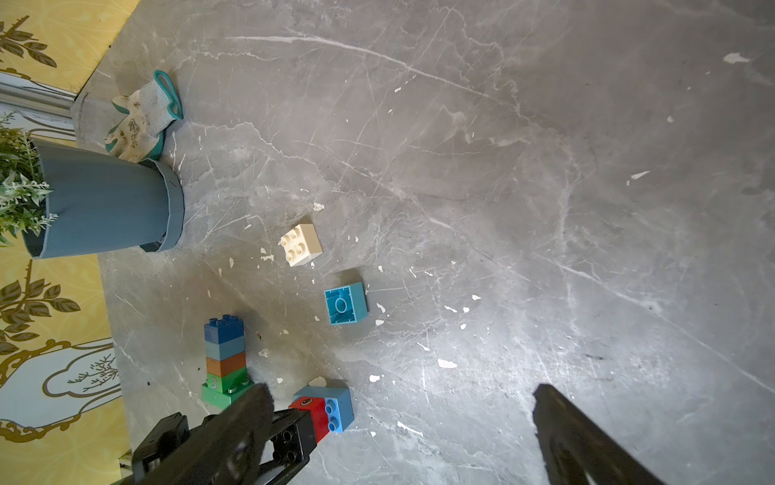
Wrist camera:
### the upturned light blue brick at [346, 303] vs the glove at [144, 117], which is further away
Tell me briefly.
The glove.

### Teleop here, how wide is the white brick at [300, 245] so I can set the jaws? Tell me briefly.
Looks like 3.8 cm.

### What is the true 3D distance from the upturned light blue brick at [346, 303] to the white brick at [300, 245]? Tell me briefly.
Somewhere around 7.4 cm.

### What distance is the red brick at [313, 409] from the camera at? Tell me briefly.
I'd say 25.5 cm.

